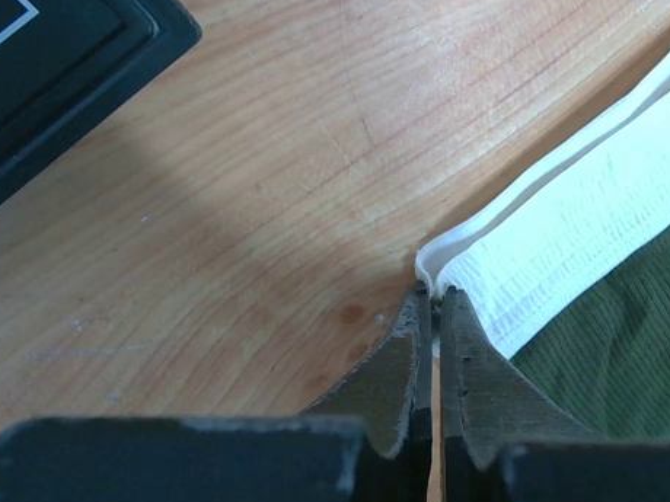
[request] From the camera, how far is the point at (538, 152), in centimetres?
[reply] 14.5
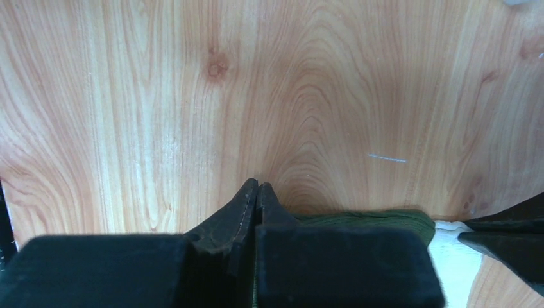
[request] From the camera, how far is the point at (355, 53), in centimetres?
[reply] 13.6
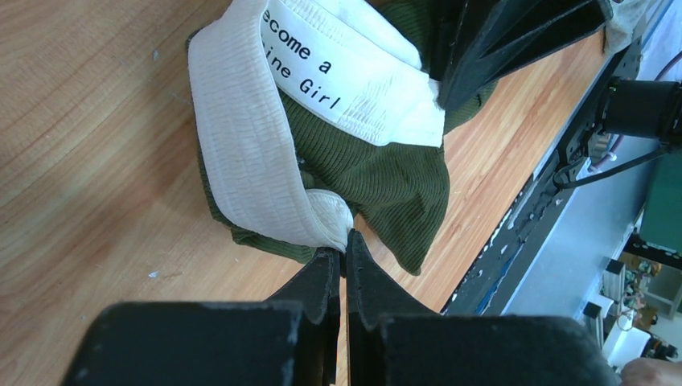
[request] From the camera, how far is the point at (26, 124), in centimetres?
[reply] 11.0
